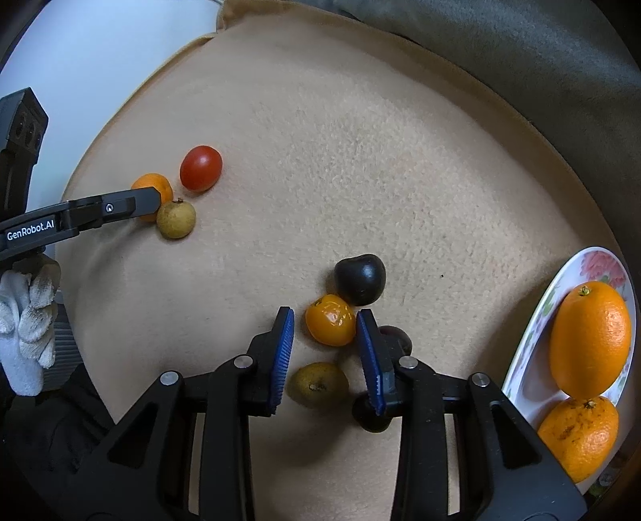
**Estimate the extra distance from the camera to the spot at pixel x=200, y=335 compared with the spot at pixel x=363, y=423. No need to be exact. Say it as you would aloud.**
three centimetres

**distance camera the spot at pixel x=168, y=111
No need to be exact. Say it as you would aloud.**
eighteen centimetres

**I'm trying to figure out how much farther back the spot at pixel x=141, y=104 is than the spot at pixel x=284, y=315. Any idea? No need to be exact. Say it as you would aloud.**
nine centimetres

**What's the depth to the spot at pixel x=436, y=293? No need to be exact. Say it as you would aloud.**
thirteen centimetres

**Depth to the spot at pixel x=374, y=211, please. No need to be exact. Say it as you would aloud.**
fourteen centimetres

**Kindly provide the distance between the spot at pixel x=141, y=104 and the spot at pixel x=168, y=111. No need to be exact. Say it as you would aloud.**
seven centimetres

